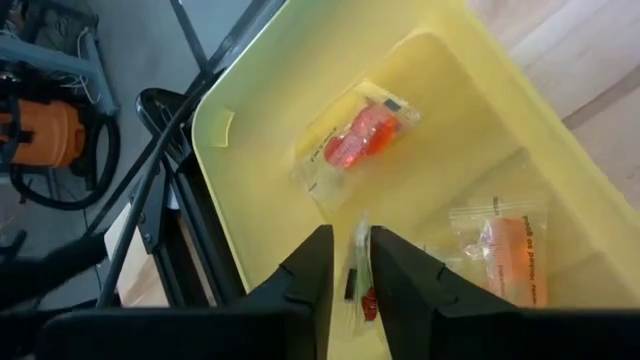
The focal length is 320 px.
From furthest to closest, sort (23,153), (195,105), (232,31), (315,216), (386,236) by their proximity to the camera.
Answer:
(23,153) → (232,31) → (195,105) → (315,216) → (386,236)

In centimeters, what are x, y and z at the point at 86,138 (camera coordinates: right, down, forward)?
(-162.6, -30.5, 220.6)

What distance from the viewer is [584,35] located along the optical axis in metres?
0.126

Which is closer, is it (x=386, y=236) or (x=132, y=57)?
(x=386, y=236)

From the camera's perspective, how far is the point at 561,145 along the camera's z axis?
12.9cm

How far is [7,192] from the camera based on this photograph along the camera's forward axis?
3.075m

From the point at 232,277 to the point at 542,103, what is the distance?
7.77 inches

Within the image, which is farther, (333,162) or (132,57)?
(132,57)

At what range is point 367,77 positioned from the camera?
17.8cm

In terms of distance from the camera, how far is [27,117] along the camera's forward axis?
1924 millimetres

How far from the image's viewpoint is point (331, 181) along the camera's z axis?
7.50 inches

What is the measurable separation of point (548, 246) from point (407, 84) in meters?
0.097

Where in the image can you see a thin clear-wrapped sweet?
(357, 280)

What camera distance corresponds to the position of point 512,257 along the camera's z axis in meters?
0.132

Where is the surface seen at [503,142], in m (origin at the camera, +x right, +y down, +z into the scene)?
(0.079, -0.018, 0.141)

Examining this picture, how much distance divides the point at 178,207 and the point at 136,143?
197.0 cm

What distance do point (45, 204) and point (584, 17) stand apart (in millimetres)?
3002

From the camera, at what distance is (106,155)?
2.112 meters
